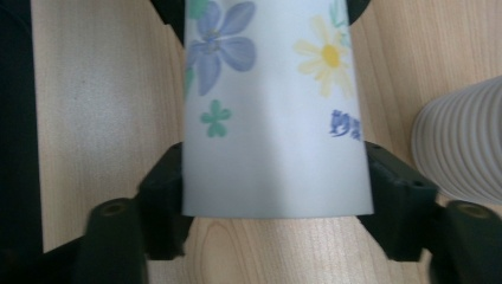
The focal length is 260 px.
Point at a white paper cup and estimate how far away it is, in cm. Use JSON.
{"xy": [276, 162], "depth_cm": 6.1}
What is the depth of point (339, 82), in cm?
6.7
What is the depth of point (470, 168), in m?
0.130
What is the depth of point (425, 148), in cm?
15.8
